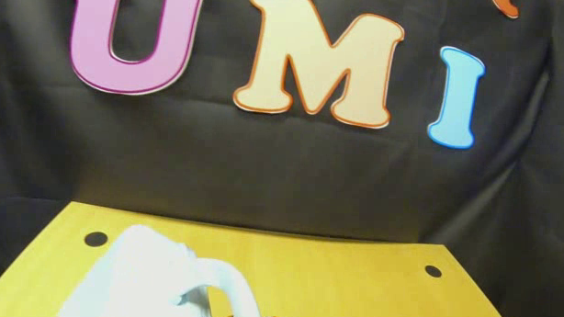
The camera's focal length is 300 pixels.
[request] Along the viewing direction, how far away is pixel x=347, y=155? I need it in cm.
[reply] Roughly 61.9 cm
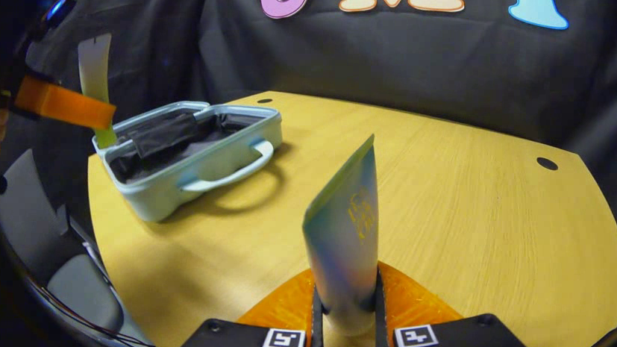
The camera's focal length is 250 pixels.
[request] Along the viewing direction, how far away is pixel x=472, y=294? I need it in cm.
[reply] Roughly 17.8 cm
